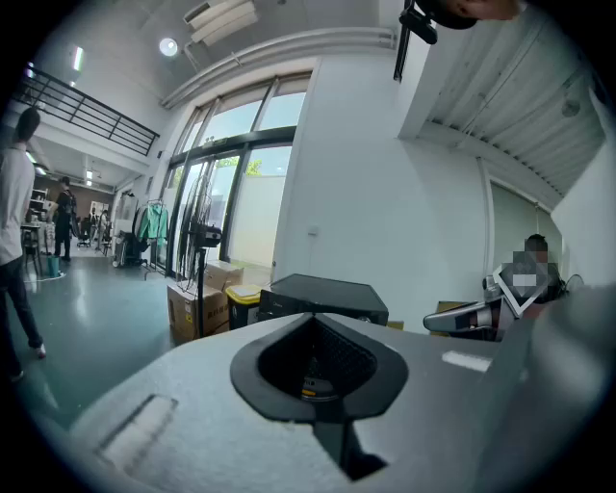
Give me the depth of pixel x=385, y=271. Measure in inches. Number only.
48.2
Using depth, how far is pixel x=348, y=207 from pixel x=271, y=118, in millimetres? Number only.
2130
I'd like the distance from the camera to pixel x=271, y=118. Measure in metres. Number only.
1.965
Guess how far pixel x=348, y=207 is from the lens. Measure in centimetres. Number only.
133.7
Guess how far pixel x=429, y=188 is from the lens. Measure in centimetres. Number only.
117.7
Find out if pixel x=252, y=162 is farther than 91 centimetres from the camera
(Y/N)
Y
